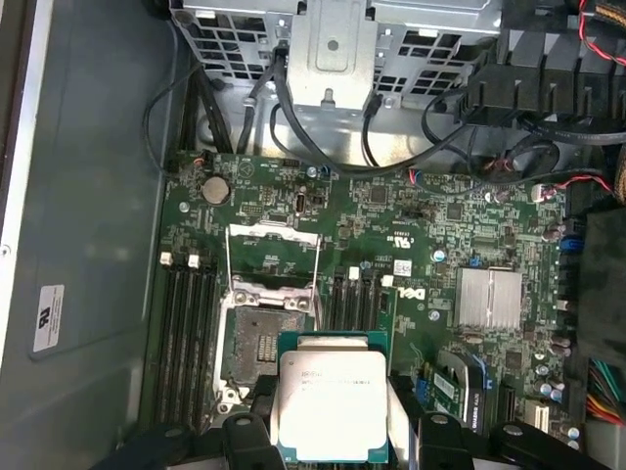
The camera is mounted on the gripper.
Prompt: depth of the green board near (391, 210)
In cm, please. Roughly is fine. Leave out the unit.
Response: 29

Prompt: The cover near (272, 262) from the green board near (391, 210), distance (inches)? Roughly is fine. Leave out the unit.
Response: 4

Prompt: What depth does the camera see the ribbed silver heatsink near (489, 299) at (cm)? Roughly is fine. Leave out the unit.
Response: 28

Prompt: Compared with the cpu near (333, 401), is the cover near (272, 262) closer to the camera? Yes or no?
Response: no

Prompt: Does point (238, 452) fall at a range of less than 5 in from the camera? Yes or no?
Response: yes

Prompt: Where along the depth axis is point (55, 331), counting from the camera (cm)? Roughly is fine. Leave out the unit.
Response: 19

